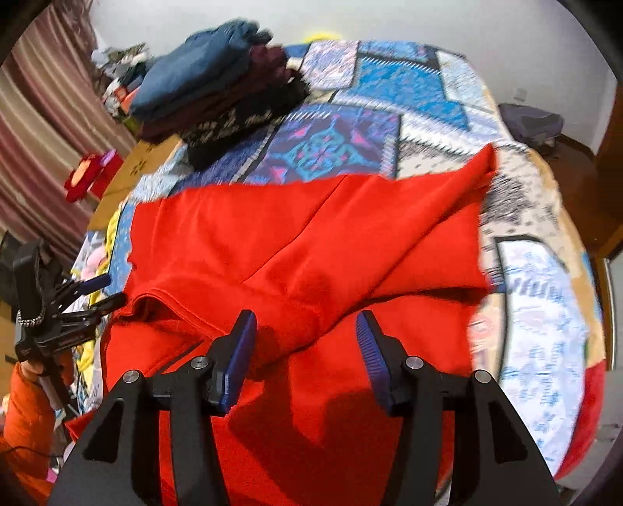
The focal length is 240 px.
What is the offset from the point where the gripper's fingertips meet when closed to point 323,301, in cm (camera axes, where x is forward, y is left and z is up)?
(1.8, -1.1, 1.0)

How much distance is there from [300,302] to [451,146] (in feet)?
1.082

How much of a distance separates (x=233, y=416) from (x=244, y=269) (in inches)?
4.54

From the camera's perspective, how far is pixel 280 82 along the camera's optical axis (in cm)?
31.1

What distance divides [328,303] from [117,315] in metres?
0.235

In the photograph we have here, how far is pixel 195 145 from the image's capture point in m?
0.398

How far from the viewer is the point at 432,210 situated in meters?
0.135

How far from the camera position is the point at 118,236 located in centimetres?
38.3

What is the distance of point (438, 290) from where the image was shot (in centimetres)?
12.2

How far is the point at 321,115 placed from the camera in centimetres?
33.5

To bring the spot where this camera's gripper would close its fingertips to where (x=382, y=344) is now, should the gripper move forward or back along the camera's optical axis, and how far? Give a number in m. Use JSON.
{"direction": "back", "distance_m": 0.044}

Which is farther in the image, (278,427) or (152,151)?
(152,151)

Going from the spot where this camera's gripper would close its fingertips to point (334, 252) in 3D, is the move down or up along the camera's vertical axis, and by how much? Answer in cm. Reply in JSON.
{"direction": "up", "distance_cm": 4.0}

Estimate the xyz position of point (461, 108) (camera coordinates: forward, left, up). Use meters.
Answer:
(0.352, -0.336, 0.321)

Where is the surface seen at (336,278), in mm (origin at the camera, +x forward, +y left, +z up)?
(143, -20, -12)

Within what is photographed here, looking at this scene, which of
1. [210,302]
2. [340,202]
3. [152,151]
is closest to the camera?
[210,302]

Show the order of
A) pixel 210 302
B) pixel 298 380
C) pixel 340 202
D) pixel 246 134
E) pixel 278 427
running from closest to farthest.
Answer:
pixel 278 427 → pixel 298 380 → pixel 210 302 → pixel 340 202 → pixel 246 134

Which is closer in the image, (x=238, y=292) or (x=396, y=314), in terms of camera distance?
(x=396, y=314)

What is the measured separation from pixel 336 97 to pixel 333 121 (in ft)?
0.273

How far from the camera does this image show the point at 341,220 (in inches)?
7.00

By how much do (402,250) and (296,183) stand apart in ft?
0.454

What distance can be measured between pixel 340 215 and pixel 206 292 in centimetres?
11.5

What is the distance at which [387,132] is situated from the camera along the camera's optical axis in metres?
0.311

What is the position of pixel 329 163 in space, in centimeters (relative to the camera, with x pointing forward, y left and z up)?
(29.5, -3.4, 12.5)

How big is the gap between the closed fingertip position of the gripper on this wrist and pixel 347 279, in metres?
0.036

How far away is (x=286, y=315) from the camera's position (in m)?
0.142
